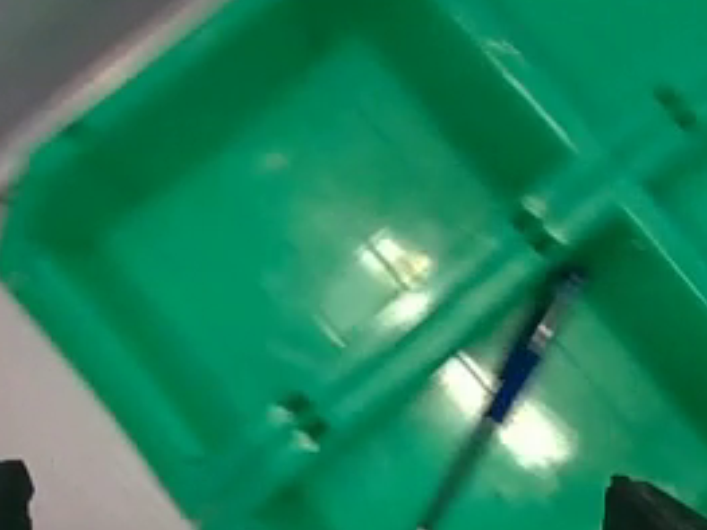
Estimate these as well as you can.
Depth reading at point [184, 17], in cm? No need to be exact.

approximately 44 cm

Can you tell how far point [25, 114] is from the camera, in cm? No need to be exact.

approximately 44 cm

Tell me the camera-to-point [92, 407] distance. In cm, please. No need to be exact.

approximately 40 cm

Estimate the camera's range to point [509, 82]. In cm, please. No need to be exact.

approximately 34 cm

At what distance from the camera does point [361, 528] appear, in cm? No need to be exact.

approximately 38 cm

